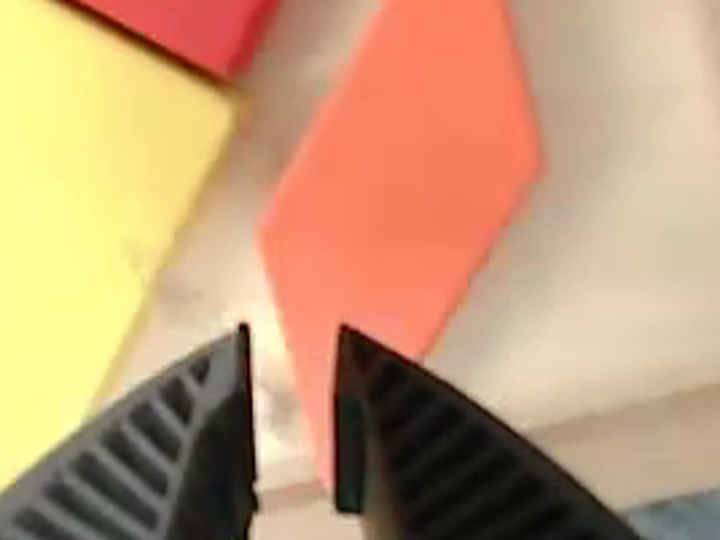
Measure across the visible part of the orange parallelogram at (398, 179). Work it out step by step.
Actual size ≈ 2.6 cm
Edges: (309, 128), (500, 237)
Size in the image = √((500 − 309)² + (237 − 128)²) = 220 px
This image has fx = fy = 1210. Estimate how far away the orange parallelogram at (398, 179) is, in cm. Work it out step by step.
Depth = focal length × actual size / size in the image = 1210 × 2.6 / 220 = 14.3 cm
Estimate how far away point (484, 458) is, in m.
0.106
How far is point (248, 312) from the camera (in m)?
0.154
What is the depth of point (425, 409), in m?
0.113
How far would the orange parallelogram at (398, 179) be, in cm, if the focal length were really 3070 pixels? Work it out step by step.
Depth = focal length × actual size / size in the image = 3070 × 2.6 / 220 = 36.3 cm
